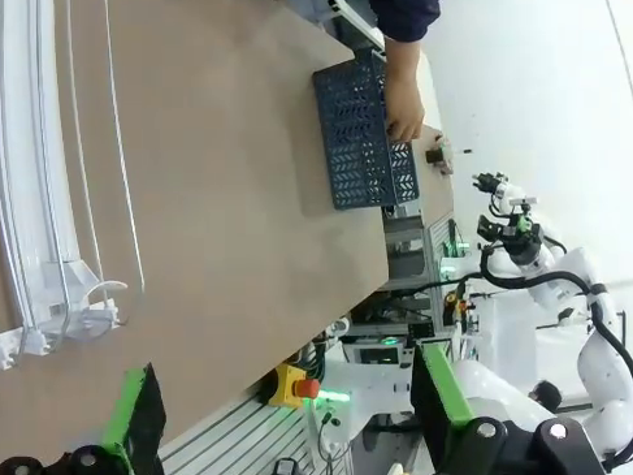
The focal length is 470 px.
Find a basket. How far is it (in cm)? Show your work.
Location: (372, 172)
Edge pixels: (353, 61), (377, 206)
Size in the image = √((377 − 353)² + (206 − 61)²) = 147 px
True size ≈ 27.7 cm
Distance = focal length × true size / size in the image = 470 × 27.7 / 147 = 88.6 cm
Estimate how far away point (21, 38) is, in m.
0.336
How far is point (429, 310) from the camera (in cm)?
271.1
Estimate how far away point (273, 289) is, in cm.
67.1
